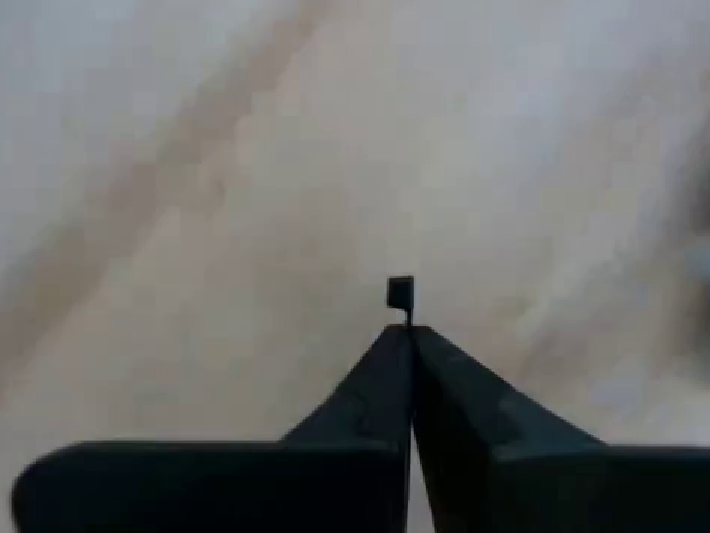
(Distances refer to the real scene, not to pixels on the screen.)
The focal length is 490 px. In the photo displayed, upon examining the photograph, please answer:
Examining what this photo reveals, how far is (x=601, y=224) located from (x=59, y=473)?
0.502ft

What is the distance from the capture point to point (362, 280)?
13.9cm

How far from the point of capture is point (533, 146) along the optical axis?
0.150 meters

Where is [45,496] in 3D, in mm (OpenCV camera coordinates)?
(-23, 17, 35)

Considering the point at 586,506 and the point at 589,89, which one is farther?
the point at 589,89

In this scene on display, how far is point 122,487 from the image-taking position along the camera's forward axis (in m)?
0.035

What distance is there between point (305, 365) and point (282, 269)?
27 millimetres

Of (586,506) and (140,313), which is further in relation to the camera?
(140,313)

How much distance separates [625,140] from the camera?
0.505 ft

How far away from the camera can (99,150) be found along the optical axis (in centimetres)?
13.4

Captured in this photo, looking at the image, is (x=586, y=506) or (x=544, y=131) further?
(x=544, y=131)

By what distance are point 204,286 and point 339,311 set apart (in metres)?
0.038

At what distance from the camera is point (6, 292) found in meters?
0.127

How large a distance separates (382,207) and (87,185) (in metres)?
0.082

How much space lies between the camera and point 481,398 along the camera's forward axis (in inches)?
2.82

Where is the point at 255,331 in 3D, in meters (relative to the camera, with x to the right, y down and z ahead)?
(-0.027, 0.018, 0.134)

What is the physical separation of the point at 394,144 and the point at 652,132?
84 mm

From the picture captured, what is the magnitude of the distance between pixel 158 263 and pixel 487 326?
9.5 centimetres

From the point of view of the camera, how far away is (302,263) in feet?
0.452

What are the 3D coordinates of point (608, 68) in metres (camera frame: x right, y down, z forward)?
(0.082, -0.064, 0.156)

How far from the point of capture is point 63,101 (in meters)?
0.135
